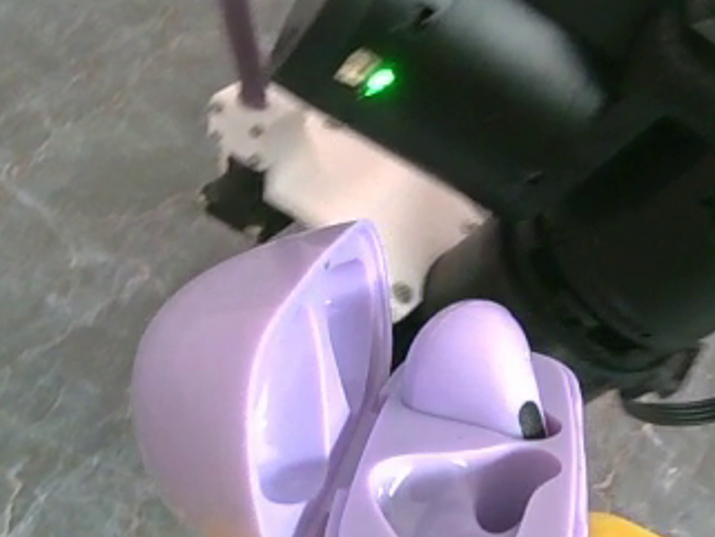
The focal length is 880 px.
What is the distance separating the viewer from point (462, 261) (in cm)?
22.9

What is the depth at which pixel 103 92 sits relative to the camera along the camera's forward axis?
1.233 feet

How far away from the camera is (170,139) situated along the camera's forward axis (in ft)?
1.236

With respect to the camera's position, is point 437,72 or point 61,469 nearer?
point 437,72

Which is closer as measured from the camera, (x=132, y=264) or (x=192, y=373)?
(x=192, y=373)

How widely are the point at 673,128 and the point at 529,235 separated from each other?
49mm

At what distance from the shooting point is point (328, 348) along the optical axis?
8.2cm

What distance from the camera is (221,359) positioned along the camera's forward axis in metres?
0.064

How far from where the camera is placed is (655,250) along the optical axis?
0.179m

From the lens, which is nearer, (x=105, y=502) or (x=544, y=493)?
(x=544, y=493)

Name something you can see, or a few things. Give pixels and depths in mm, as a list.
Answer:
- hinged lid (243, 382): 62 mm

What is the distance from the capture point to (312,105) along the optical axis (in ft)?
0.544

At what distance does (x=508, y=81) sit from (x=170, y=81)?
26.7 cm

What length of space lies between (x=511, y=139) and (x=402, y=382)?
0.086 metres

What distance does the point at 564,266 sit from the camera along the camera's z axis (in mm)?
196

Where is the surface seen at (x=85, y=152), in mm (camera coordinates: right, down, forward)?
(-106, -46, 356)

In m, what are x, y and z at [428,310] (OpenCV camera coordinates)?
(0.020, 0.011, 0.236)
